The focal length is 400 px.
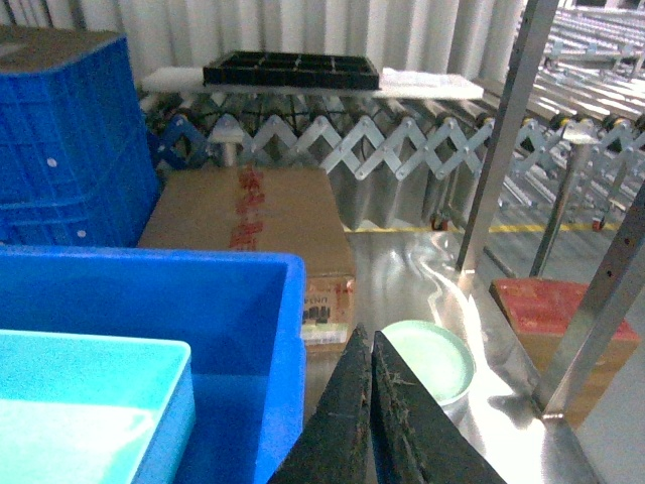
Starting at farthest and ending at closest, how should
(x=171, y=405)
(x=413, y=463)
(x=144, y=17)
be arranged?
(x=144, y=17), (x=171, y=405), (x=413, y=463)

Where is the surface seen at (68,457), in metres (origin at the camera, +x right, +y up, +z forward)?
(-0.252, -0.201, 0.390)

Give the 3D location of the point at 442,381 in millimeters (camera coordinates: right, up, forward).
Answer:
(204, -234, 718)

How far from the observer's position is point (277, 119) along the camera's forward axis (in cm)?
99.7

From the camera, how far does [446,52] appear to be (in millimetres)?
1484

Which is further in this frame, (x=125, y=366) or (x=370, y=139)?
(x=370, y=139)

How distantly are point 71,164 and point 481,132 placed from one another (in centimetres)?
90.6

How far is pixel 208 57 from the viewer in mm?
1480

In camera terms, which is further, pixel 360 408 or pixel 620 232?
pixel 620 232

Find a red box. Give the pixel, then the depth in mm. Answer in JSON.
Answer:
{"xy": [550, 303], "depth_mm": 1008}

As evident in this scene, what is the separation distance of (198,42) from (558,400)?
1.507 metres

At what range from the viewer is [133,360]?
0.389m

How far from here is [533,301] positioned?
3.303ft

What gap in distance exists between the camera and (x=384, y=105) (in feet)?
3.625

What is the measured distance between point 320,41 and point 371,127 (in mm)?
643

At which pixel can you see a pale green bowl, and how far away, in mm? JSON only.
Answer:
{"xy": [429, 358], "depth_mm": 761}

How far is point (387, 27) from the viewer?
1.477 m

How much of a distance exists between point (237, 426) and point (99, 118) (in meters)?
0.492

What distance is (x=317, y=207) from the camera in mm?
865
